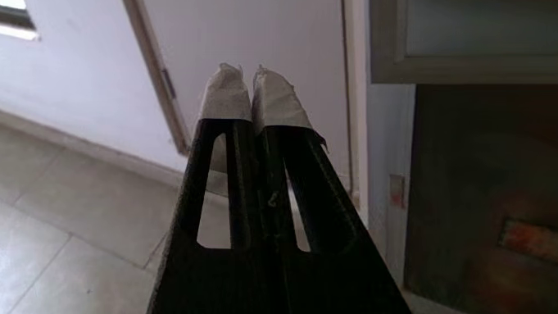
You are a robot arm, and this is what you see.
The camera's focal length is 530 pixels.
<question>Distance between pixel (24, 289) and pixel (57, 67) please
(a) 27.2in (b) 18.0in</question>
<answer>(a)</answer>
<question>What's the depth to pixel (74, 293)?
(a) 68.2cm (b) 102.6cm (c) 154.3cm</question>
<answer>(c)</answer>
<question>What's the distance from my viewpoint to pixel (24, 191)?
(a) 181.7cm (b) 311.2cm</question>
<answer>(a)</answer>
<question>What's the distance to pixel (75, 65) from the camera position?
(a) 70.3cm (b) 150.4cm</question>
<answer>(b)</answer>
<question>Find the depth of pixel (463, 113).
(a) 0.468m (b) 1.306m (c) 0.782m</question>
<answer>(c)</answer>
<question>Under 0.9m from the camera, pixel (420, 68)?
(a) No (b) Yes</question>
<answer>(b)</answer>
